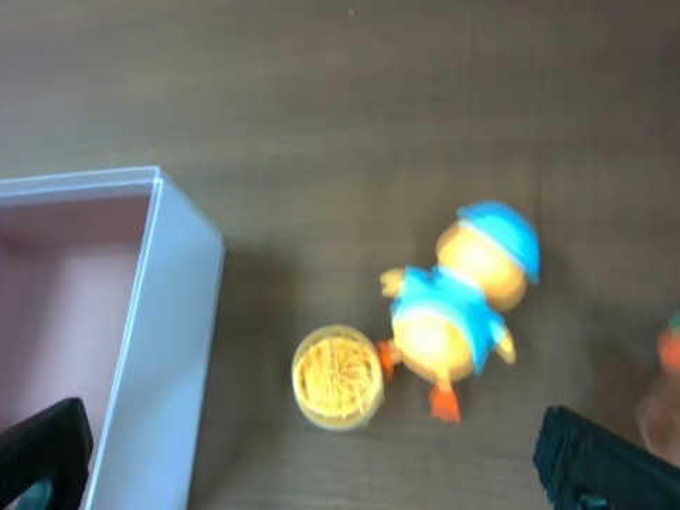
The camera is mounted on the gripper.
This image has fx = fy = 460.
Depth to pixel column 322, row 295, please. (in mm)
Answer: I'd estimate 305 millimetres.
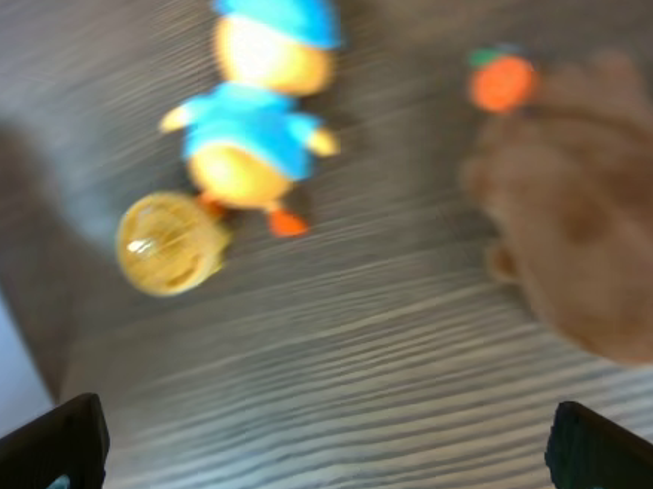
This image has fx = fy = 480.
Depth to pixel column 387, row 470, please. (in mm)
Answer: I'd estimate 253 millimetres.
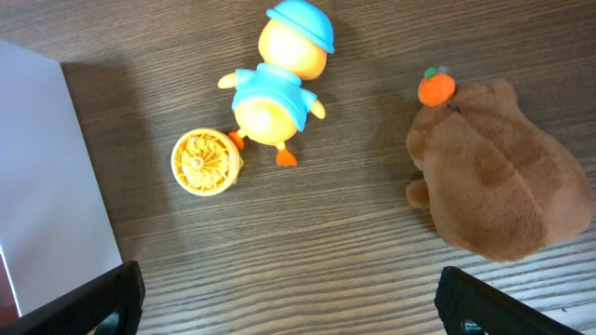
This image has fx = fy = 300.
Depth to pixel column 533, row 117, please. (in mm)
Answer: I'd estimate 236 millimetres.
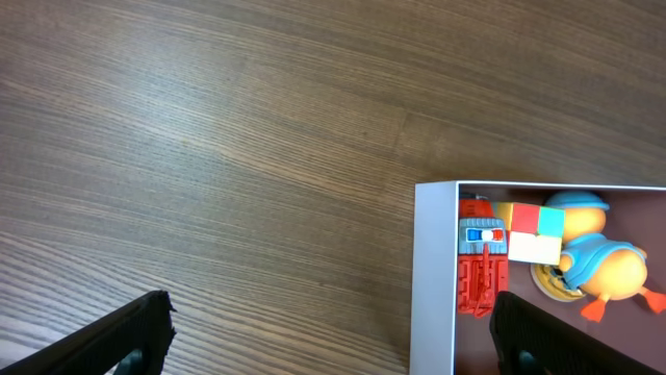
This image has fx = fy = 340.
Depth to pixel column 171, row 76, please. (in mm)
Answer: I'd estimate 317 millimetres.
